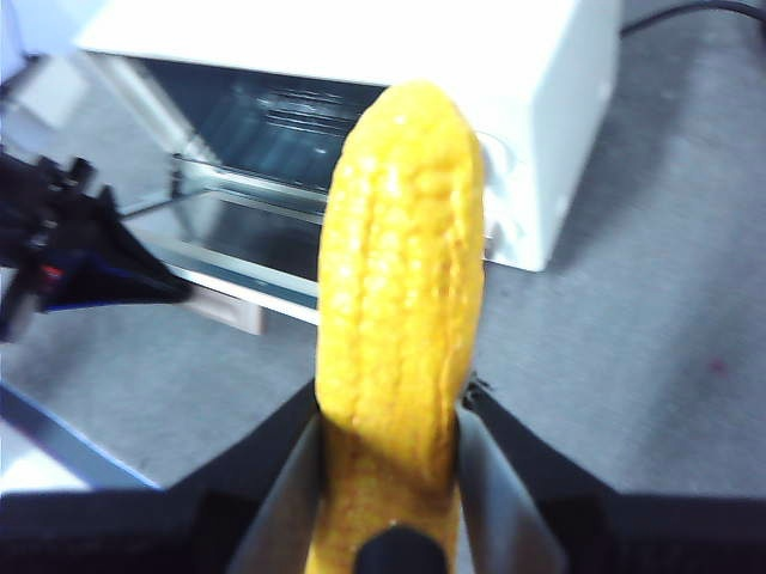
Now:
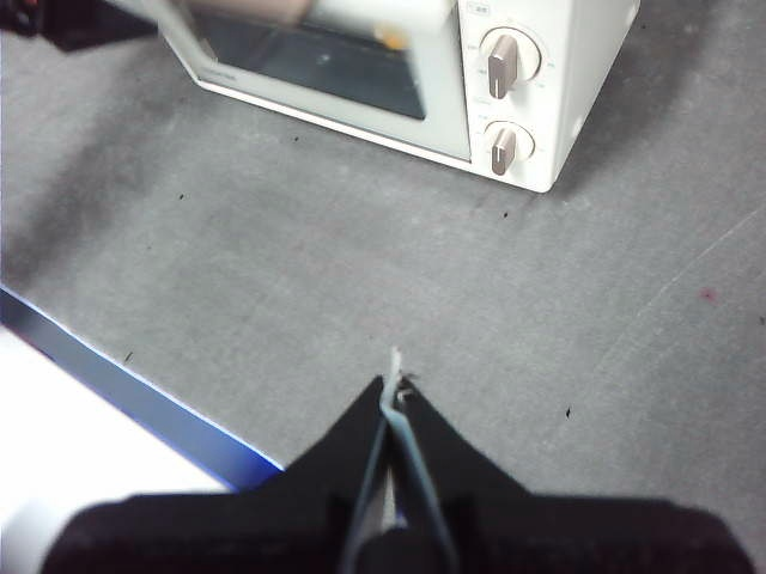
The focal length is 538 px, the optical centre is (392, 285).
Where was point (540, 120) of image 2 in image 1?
[521, 208]
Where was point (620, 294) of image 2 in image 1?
[627, 370]
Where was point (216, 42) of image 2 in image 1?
[217, 152]
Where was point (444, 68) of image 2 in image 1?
hidden
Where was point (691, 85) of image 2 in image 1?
[677, 151]
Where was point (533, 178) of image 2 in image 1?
[524, 260]
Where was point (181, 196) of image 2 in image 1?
hidden
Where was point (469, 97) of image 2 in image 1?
hidden
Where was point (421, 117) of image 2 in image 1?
hidden
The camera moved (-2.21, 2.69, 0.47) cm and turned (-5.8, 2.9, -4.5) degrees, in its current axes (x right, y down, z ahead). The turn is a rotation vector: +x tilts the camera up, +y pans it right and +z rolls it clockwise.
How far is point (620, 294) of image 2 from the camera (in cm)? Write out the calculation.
Match in image 1: (627, 370)
Lens distortion: small
Corrected for the turn = (627, 370) rotated by (5.8, -2.9, 4.5) degrees = (588, 330)
Shift in y = 330 − 294 = 36 px
Pixels from centre = 330 − 285 = 45 px
Depth = (focal length × move down − pixels from centre × move ahead) / shift = (538 × 2.69 − 45 × 0.47) / 36 = (1447.22 − 21.15) / 36 = 1426.07 / 36 = 39.6 cm
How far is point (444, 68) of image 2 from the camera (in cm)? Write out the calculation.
Match in image 1: hidden, so can't triangulate
Depth by eye ≈ 35.6 cm
